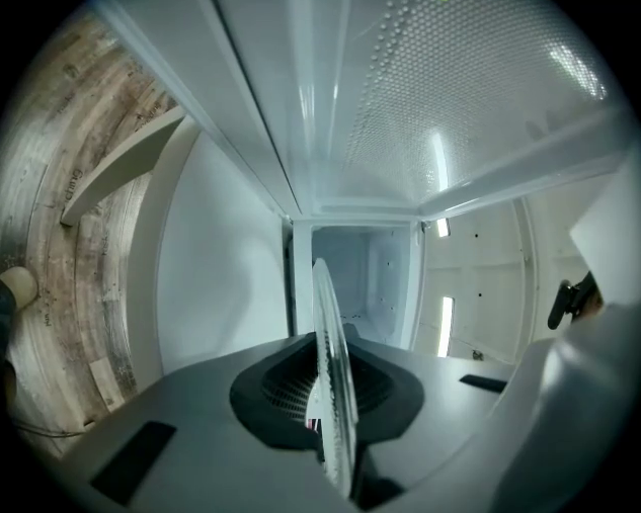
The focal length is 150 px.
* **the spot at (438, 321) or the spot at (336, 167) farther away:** the spot at (438, 321)
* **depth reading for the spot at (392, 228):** 30.4 cm
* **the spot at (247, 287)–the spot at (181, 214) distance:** 8.9 cm
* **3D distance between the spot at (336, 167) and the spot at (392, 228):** 24.1 cm
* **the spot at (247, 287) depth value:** 13.2 cm
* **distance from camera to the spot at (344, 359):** 8.2 cm
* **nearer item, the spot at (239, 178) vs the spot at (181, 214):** the spot at (181, 214)
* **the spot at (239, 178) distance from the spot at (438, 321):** 429.0 cm
